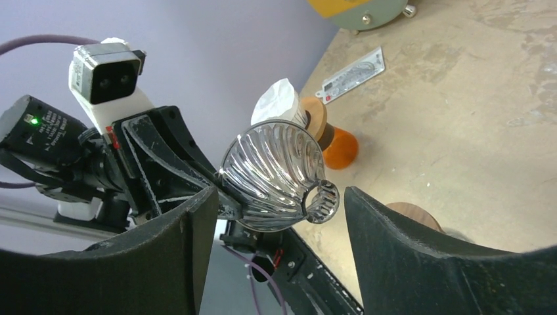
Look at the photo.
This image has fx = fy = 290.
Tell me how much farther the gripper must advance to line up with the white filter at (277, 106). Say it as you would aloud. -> thirty centimetres
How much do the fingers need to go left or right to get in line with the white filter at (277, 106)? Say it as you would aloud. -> left one centimetre
